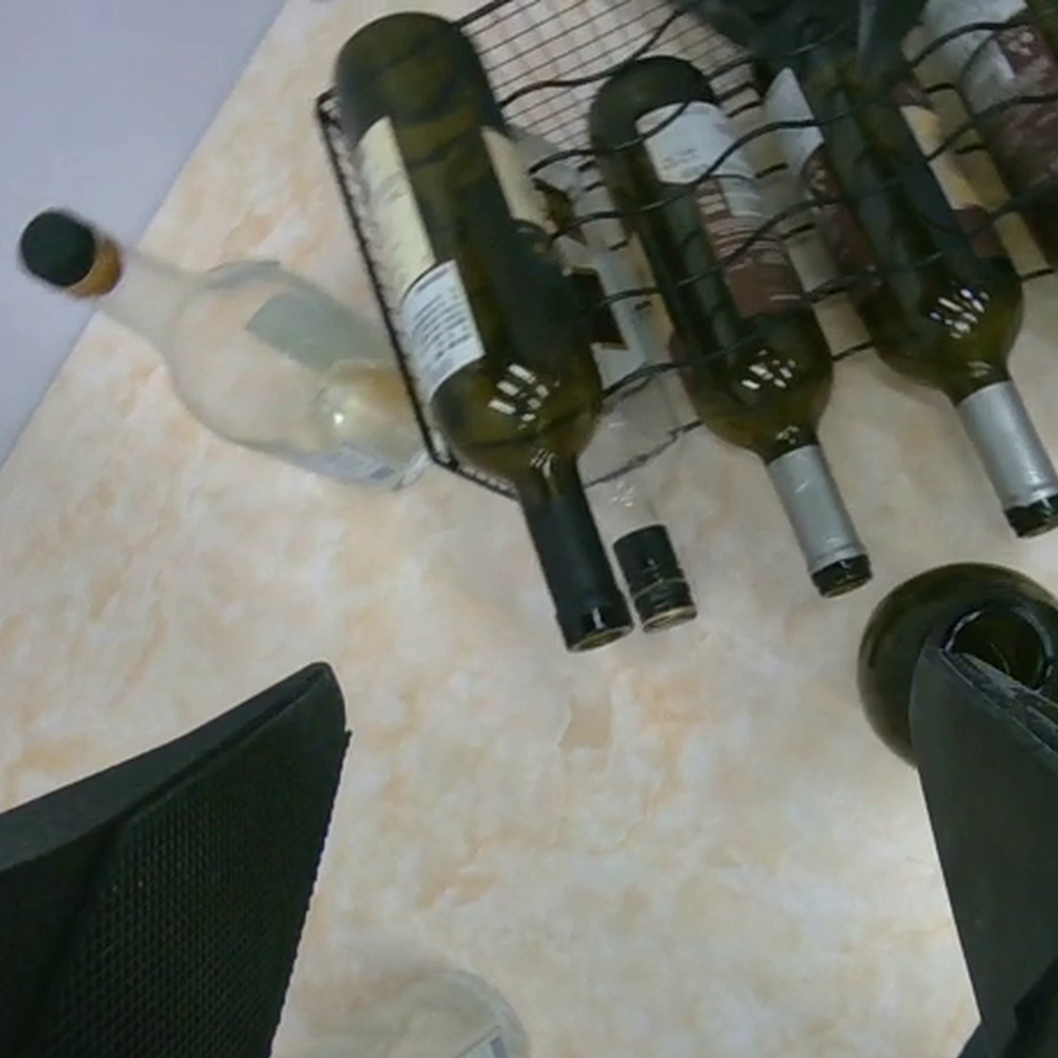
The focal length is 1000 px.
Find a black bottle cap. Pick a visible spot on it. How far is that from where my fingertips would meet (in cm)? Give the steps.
Where the fingertips would meet: pixel (639, 681), depth ≈ 14.9 cm
Black bottle cap: pixel (647, 557), depth ≈ 48.6 cm
Forward = object depth − fingertip depth = 48.6 − 14.9 = 33.7 cm
Right of the fingertips ≈ 0.4 cm
Down from the fingertips ≈ -1.7 cm
Distance = √(forward² + right² + down²) = √(33.7² + 0.4² + (-1.7)²) = 33.7 cm
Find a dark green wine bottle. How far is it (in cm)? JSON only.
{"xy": [971, 610], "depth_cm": 30.4}
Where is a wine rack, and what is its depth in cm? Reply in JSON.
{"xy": [553, 44], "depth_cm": 62.0}
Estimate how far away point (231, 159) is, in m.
0.676
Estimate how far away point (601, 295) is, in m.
0.515
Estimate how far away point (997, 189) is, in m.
0.496
